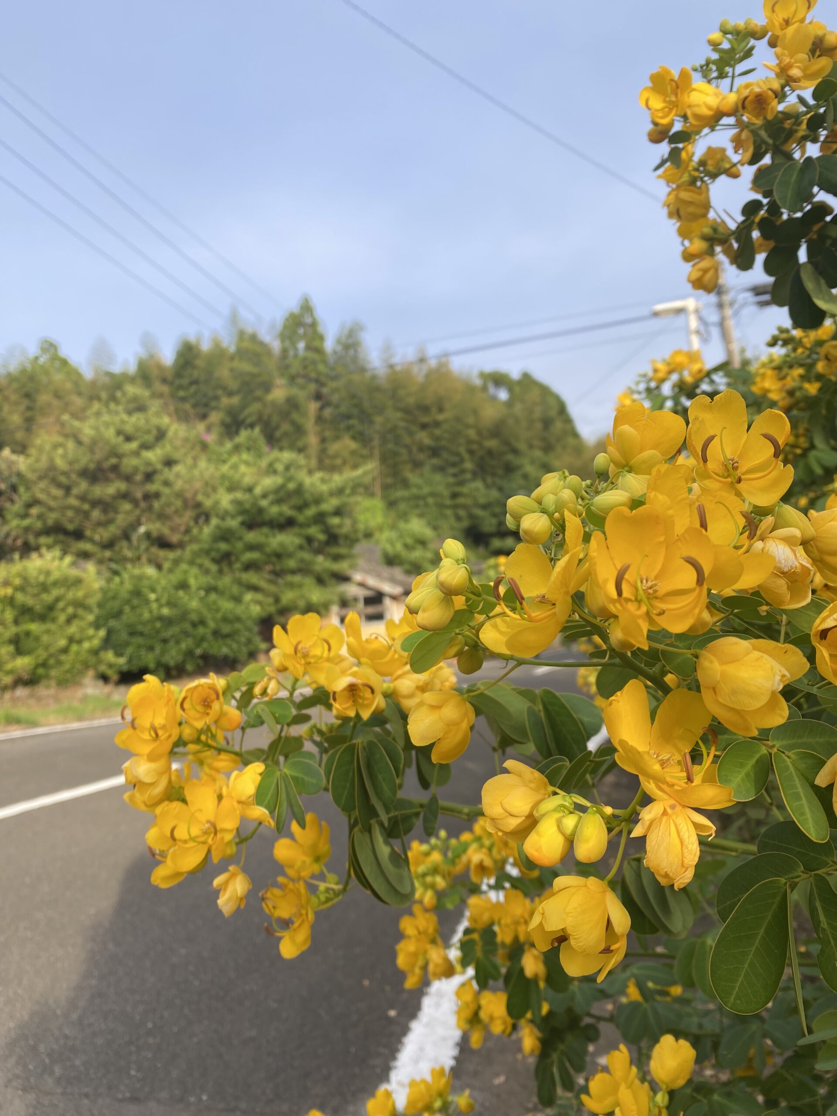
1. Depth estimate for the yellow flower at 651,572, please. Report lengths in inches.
About 9.1 in
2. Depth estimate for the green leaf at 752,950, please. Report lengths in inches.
About 9.6 in
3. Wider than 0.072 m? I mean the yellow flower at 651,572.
No
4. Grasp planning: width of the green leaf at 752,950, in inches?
About 0.9 in
